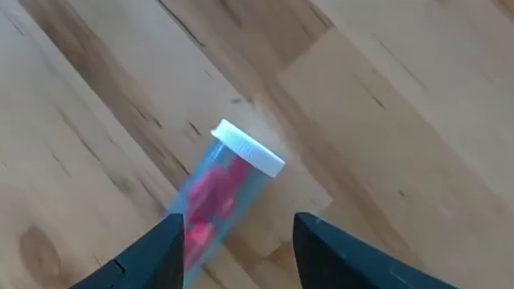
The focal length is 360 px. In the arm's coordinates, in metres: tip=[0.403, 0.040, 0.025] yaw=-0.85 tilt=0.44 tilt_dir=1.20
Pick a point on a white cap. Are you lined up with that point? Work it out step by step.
White cap: pixel (233, 138)
Going straight down, the gripper lands at: (254, 215)
Gap right in the image: about -0.007 m
Gap up in the image: about 0.029 m
Image right, in the arm's axes = (cos(yaw), sin(yaw)) = (cos(-0.85), sin(-0.85)) = (0.660, -0.751)
Image up, in the arm's axes = (-sin(yaw), cos(yaw)) = (0.751, 0.660)
Move = gap right * image right + gap up * image up = -0.007 * (0.660, -0.751) + 0.029 * (0.751, 0.660) = (0.017, 0.024) m
Goal = tip + move = (0.403, 0.040) + (0.017, 0.024) = (0.420, 0.064) m
Length of the move = sqrt(0.017^2 + 0.024^2) = 0.029 m
Lined up (within 0.02 m)? 0.029 >= 0.02, so no
